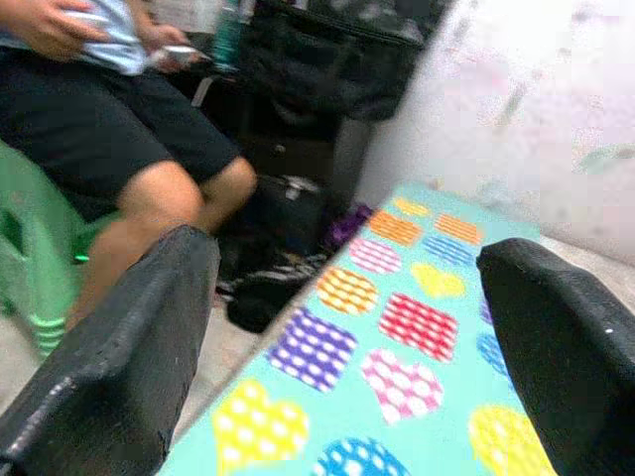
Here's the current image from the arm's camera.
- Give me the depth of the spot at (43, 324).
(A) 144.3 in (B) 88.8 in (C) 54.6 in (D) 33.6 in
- D
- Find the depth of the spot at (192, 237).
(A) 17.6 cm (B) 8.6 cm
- B
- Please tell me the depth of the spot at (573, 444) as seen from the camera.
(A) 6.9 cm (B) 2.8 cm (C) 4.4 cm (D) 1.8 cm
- A
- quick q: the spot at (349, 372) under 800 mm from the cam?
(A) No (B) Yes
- B
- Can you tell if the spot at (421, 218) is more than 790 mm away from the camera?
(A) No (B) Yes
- B
